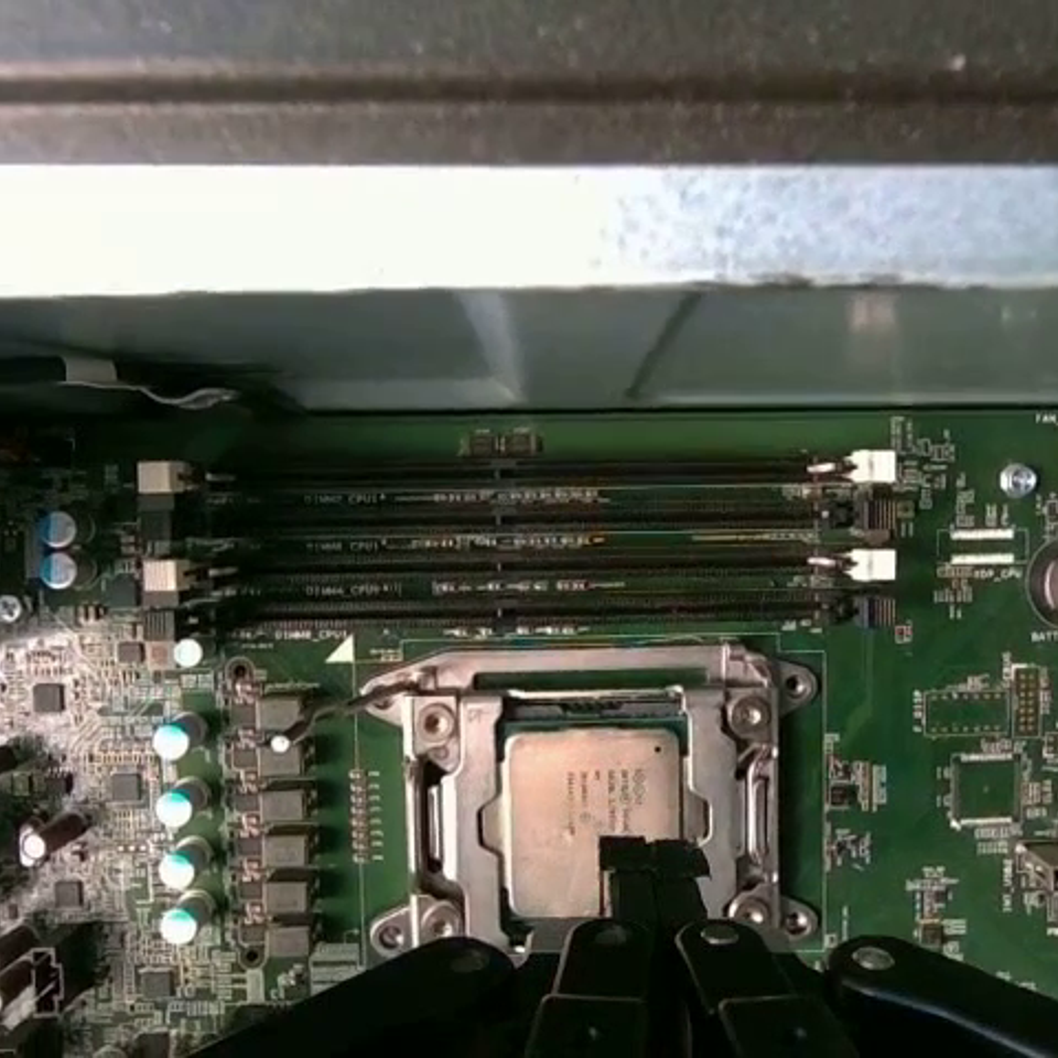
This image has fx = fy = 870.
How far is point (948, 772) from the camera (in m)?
0.203
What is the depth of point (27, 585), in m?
0.193
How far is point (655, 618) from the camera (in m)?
0.197
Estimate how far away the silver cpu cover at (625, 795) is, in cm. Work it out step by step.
Physical size ≈ 8.3 cm
Edge pixels: (406, 803), (776, 790)
Size in the image = √((776 - 406)² + (803 - 790)²) = 370 px
Distance from the camera = focal length · physical size / size in the image = 870 · 8.3 / 370 = 19.5 cm
